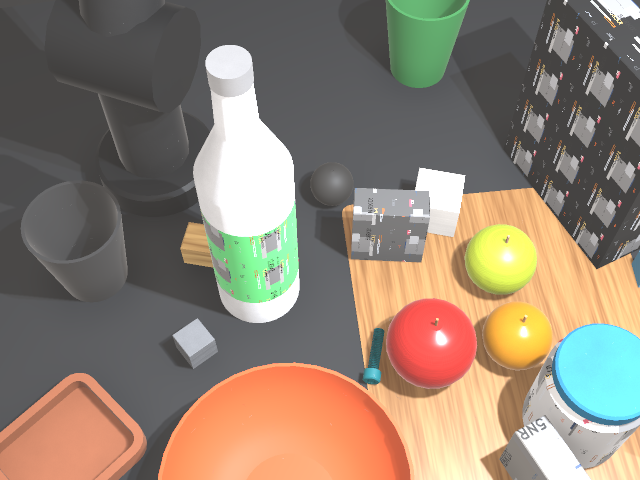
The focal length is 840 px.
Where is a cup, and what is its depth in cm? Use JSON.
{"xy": [77, 234], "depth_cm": 79.4}
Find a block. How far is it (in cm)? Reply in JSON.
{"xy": [195, 343], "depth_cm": 73.7}
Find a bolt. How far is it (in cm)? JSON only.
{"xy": [374, 359], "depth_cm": 74.3}
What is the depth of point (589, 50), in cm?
68.1
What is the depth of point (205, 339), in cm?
73.9
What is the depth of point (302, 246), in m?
0.820
